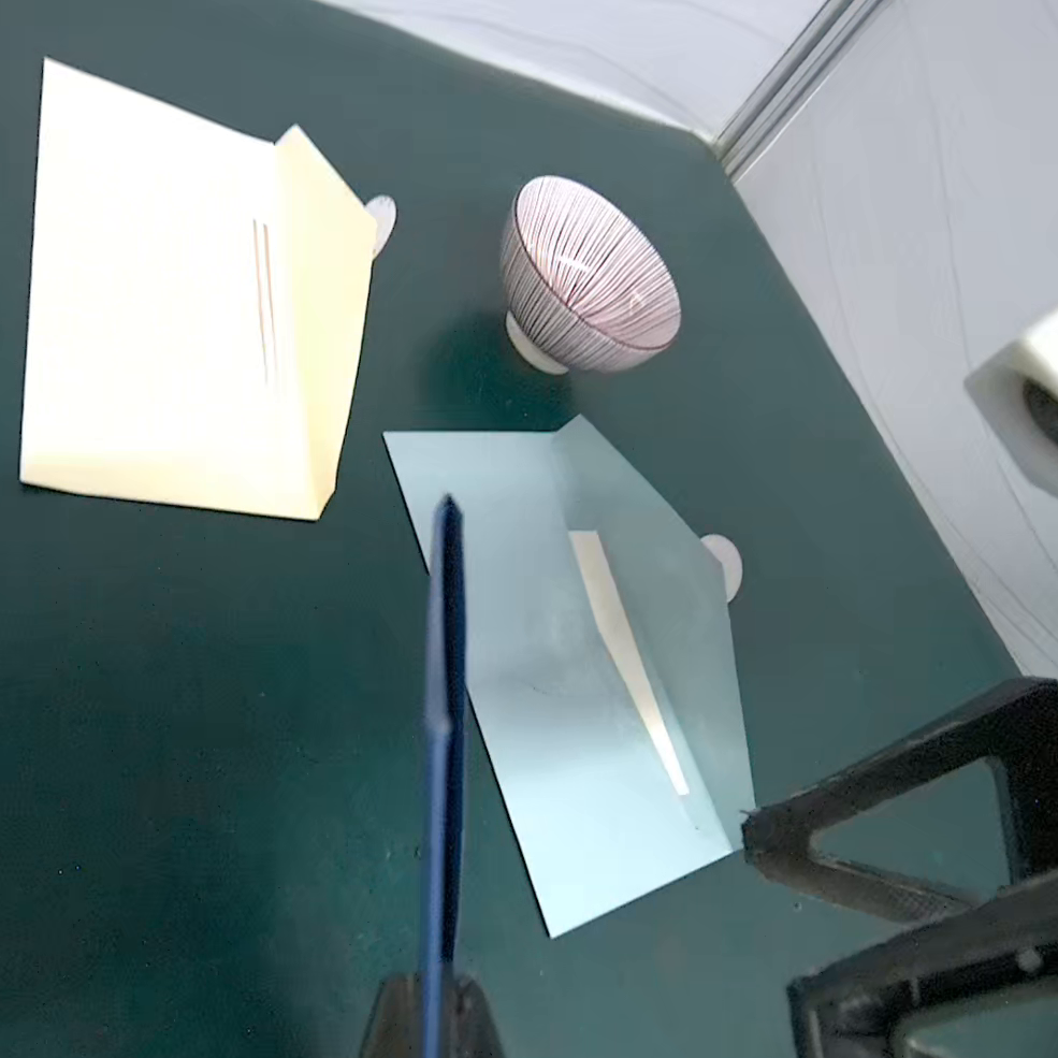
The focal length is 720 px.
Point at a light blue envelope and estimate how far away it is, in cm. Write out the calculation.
Pixel: (622, 763)
Opposite edges: (530, 434), (676, 878)
Span in the image = sqrt((676 - 530)**2 + (878 - 434)**2) = 467 px
Physical span ~ 25.0 cm
Depth = focal length * physical span / span in the image = 720 * 25.0 / 467 = 38.5 cm
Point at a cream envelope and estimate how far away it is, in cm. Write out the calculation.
Pixel: (200, 230)
Opposite edges: (31, 273), (364, 310)
Span in the image = sqrt((364 - 31)**2 + (310 - 273)**2) = 335 px
Physical span ~ 16.8 cm
Depth = focal length * physical span / span in the image = 720 * 16.8 / 335 = 36.1 cm
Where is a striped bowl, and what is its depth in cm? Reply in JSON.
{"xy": [600, 279], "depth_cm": 51.3}
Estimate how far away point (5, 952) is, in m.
0.246
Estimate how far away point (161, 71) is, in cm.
42.6
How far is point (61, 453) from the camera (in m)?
0.305
